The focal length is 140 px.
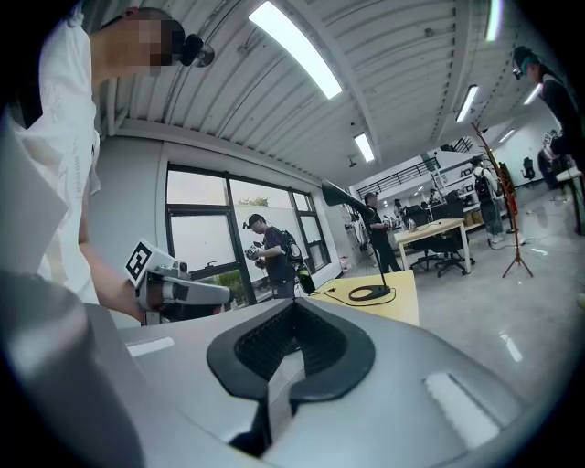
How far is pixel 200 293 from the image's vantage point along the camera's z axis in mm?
157

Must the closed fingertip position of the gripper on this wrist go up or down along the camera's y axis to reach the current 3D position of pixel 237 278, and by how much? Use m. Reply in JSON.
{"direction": "down", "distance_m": 0.601}

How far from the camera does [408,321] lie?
1.068 feet

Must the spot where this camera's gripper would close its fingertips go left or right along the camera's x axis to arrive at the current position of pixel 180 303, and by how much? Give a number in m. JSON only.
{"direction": "left", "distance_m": 0.153}

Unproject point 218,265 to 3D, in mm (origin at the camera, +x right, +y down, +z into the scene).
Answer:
(-992, 444, 1652)

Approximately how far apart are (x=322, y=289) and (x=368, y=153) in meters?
2.907

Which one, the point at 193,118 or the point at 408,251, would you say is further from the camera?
the point at 408,251

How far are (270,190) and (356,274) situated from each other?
2819mm

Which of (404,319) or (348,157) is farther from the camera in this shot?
(348,157)

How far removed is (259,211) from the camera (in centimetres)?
248.7

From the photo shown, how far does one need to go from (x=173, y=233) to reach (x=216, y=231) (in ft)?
1.834

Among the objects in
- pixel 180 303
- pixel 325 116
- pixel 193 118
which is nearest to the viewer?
pixel 180 303

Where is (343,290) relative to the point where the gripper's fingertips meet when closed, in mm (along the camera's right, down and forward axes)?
(303, 303, 671)

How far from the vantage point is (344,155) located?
3.058 m

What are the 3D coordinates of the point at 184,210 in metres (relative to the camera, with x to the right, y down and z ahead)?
(-1.382, -0.264, 1.450)

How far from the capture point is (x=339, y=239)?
3.534 metres

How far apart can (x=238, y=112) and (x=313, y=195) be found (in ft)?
9.807

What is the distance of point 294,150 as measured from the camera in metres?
2.499

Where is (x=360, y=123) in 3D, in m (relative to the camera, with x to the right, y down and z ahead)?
(1.223, -2.003, 2.030)

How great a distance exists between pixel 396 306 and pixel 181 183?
95.49 inches

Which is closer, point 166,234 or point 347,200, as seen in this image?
point 347,200

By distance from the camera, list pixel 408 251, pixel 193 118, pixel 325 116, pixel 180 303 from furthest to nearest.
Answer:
pixel 408 251 > pixel 325 116 > pixel 193 118 > pixel 180 303

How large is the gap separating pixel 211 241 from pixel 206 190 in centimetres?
77.7

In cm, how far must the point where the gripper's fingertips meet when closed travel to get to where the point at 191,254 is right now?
182.7

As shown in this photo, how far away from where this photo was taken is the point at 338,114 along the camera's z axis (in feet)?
5.847

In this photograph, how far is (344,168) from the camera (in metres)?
3.720

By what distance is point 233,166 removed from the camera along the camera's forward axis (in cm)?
204.6
